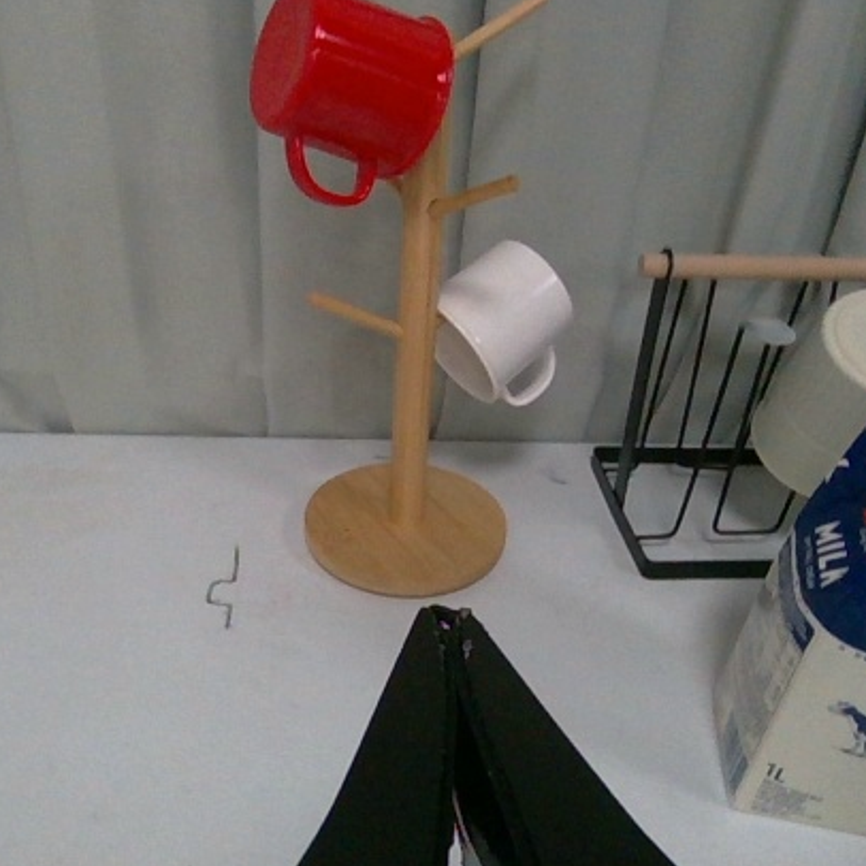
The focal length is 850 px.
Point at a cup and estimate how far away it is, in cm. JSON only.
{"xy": [506, 310], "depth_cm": 46.6}
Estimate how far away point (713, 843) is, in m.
0.360
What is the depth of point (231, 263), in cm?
54.3
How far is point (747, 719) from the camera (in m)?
0.370
